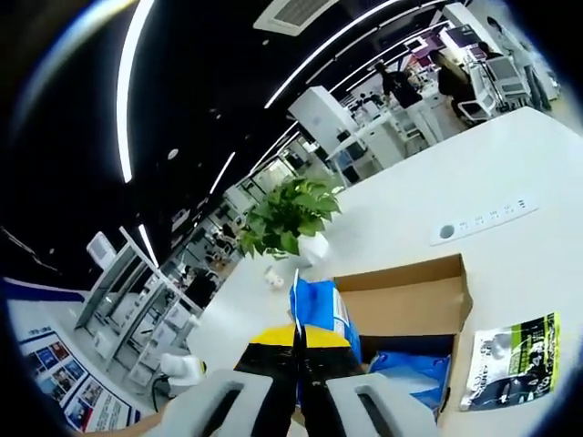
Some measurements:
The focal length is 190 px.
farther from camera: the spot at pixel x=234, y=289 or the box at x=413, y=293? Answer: the spot at pixel x=234, y=289
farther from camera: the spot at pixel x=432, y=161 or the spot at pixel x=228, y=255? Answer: the spot at pixel x=228, y=255
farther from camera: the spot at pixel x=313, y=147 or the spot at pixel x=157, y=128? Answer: the spot at pixel x=313, y=147
